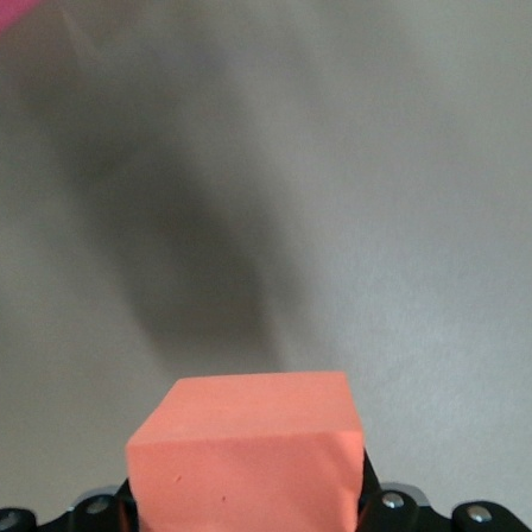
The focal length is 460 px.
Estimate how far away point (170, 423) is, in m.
0.12
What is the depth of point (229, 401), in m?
0.14
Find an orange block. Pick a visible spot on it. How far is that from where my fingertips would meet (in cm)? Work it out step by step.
Where the fingertips would meet: pixel (258, 454), depth ≈ 16.4 cm
Orange block: pixel (245, 463), depth ≈ 11.2 cm
Forward = object depth - fingertip depth = 11.2 - 16.4 = -5.2 cm
Right of the fingertips ≈ 0.0 cm
Down from the fingertips ≈ -1.6 cm
Total distance = √(forward² + right² + down²) = √((-5.2)² + 0.0² + (-1.6)²) = 5.4 cm
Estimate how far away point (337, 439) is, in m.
0.11
